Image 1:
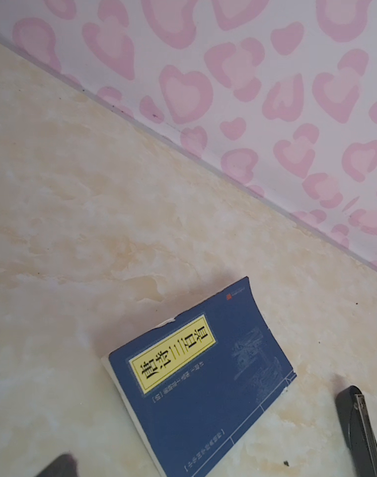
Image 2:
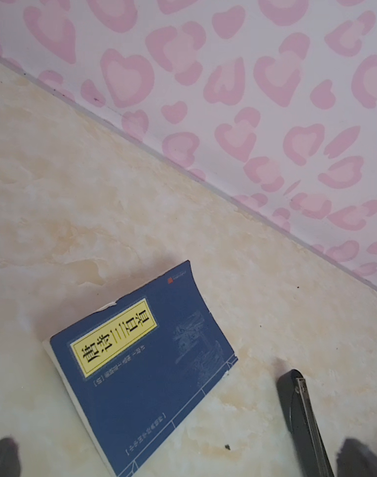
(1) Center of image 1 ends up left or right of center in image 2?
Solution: left
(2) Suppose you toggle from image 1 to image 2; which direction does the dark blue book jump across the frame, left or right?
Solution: left
